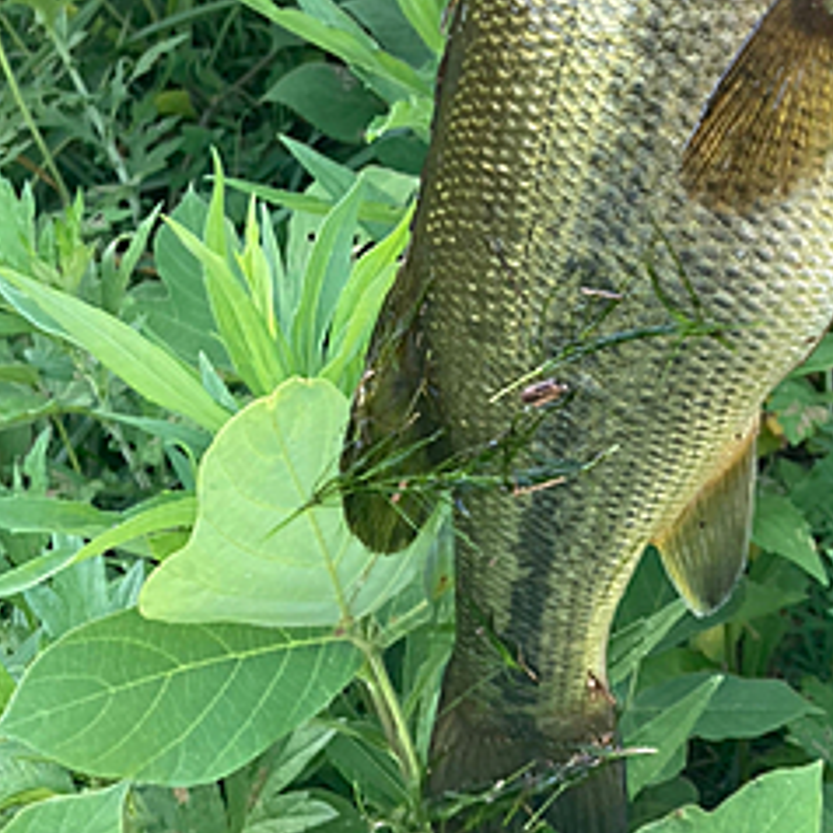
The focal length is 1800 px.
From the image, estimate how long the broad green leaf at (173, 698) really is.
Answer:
About 10.5 cm.
